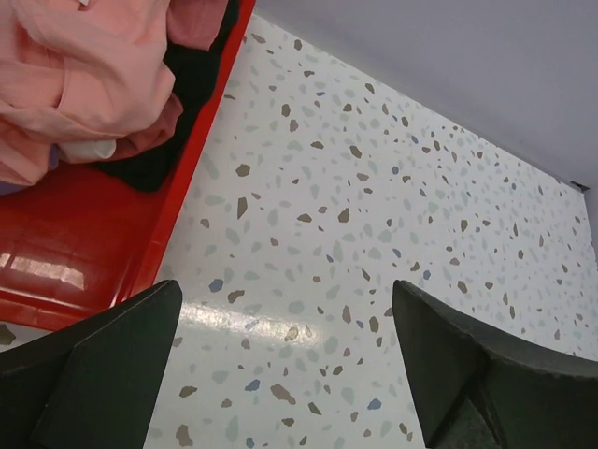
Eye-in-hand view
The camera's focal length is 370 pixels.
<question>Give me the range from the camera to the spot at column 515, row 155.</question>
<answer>71.4 cm</answer>
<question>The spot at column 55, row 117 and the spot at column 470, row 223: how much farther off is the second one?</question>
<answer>35.6 cm</answer>
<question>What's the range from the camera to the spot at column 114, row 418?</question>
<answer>9.5 cm</answer>
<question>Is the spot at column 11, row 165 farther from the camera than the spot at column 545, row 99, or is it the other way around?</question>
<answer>the spot at column 545, row 99</answer>
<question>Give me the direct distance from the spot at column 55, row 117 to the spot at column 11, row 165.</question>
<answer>5.7 cm</answer>
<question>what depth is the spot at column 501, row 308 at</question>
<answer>55.8 cm</answer>
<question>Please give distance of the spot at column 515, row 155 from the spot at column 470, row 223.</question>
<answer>24.1 cm</answer>
